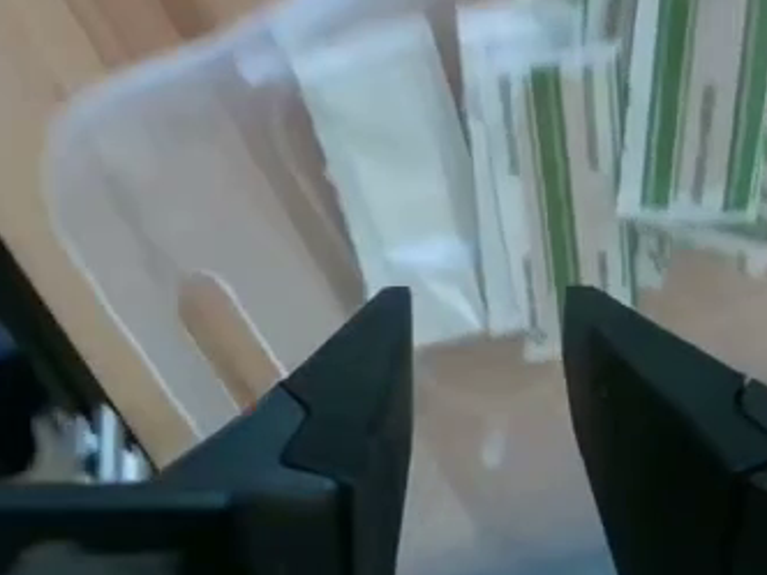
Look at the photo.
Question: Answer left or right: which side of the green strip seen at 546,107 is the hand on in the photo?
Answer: left

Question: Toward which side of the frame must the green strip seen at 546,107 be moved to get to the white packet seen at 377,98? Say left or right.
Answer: left

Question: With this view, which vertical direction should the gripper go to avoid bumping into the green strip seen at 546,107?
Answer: down

